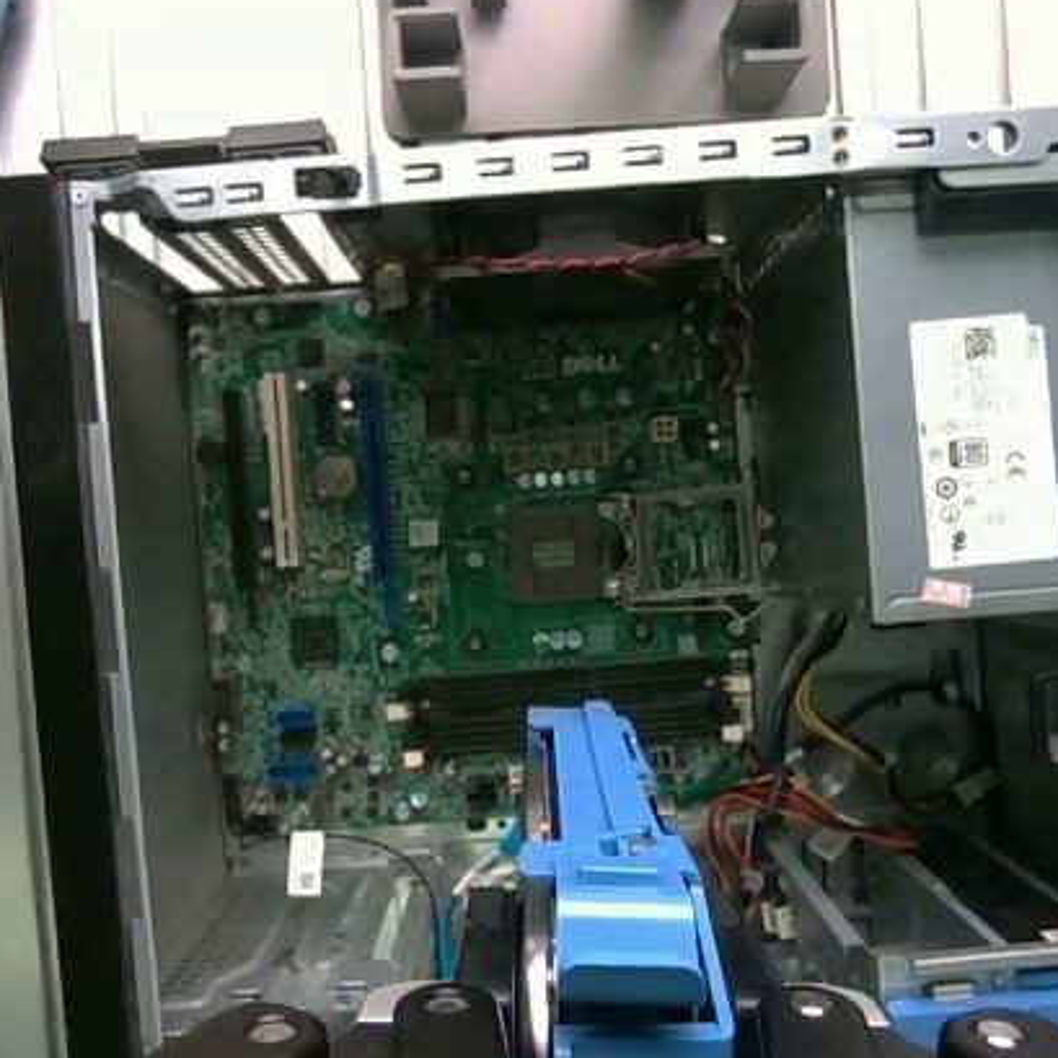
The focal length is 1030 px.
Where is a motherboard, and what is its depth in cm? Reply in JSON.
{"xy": [477, 492], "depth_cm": 45.9}
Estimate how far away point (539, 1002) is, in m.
0.12
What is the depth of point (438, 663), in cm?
46.0
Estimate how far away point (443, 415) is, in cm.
45.7
